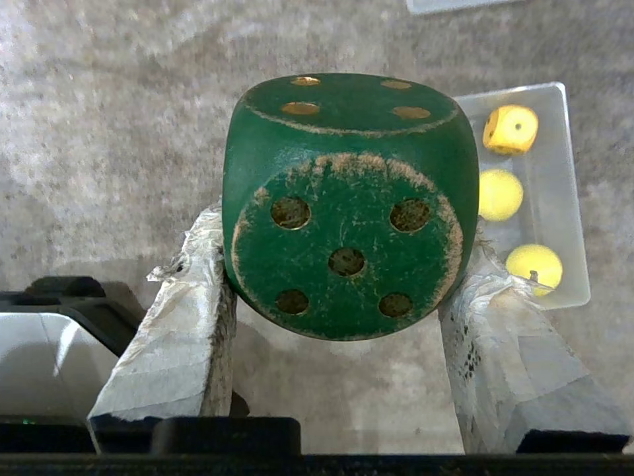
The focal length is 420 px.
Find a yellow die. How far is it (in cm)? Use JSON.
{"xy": [509, 137], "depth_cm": 52.2}
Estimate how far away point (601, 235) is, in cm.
57.2
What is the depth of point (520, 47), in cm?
57.0
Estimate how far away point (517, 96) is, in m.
0.51
